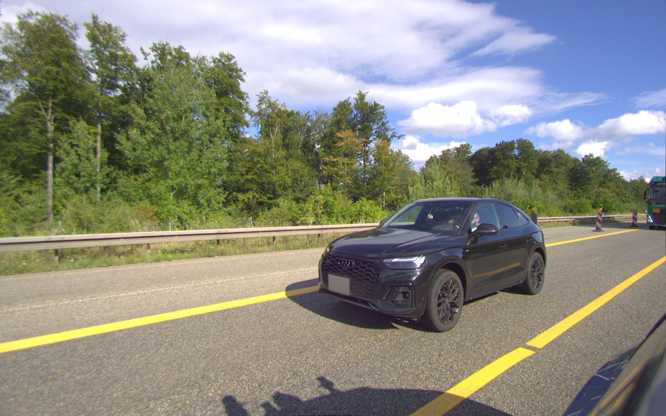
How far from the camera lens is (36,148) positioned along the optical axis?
1703 inches

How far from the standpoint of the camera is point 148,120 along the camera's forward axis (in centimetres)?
1891

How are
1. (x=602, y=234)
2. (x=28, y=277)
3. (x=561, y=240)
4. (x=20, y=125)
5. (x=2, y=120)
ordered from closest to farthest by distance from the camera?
(x=28, y=277)
(x=561, y=240)
(x=602, y=234)
(x=2, y=120)
(x=20, y=125)

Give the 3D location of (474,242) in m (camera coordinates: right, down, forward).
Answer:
(1.91, 0.49, 4.50)

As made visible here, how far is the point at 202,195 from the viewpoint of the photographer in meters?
20.9

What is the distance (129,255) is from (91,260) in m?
0.86

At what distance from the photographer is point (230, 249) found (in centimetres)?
1053

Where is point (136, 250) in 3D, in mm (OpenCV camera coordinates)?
(-5218, 1224, 9331)

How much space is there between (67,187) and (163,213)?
18.2 feet

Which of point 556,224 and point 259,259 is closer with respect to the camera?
point 259,259

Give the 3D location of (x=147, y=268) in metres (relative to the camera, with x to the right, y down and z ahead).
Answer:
(-4.10, 1.42, 7.82)

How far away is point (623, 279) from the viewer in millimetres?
7083

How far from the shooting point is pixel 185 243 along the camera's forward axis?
1113 cm

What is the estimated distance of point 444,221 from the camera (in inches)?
243

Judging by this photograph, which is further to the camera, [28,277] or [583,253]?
[583,253]

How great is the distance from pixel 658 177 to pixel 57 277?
1367 inches

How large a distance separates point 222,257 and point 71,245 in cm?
350

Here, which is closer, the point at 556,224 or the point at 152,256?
the point at 152,256

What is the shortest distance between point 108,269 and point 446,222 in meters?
7.30

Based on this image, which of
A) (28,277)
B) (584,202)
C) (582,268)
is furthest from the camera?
(584,202)

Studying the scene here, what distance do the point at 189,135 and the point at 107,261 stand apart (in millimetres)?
12636

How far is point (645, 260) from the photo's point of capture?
959 cm

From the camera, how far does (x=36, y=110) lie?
45279 mm
